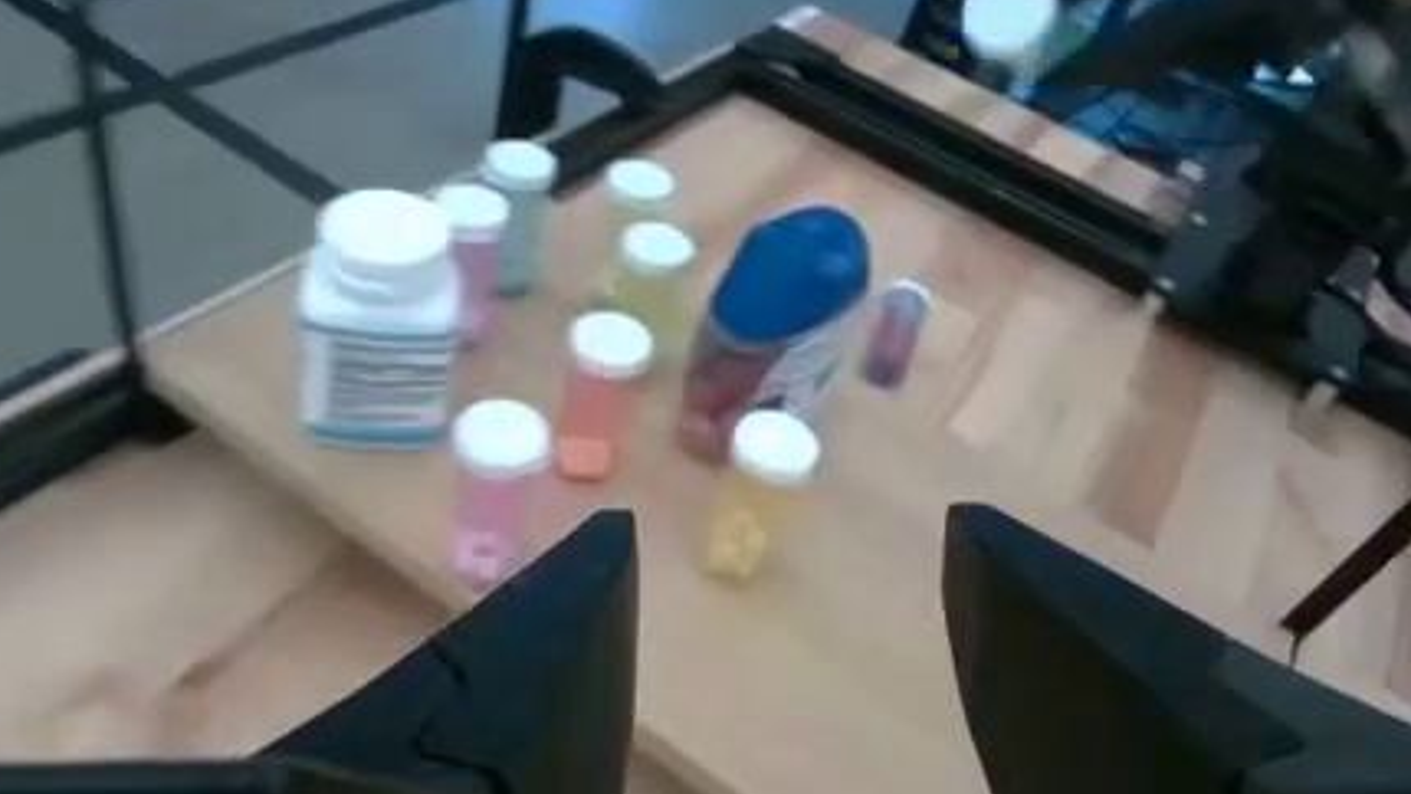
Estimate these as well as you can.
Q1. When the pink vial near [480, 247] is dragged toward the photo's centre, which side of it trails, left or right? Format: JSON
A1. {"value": "left"}

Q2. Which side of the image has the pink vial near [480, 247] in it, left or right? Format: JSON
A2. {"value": "left"}

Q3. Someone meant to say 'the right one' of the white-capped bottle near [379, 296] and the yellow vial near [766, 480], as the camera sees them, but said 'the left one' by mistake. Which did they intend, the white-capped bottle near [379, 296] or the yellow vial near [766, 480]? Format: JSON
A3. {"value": "the yellow vial"}

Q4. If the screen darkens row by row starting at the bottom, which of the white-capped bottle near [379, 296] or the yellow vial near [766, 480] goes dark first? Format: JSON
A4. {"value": "the yellow vial"}

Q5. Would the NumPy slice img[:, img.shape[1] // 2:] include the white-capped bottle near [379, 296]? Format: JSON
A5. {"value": "no"}

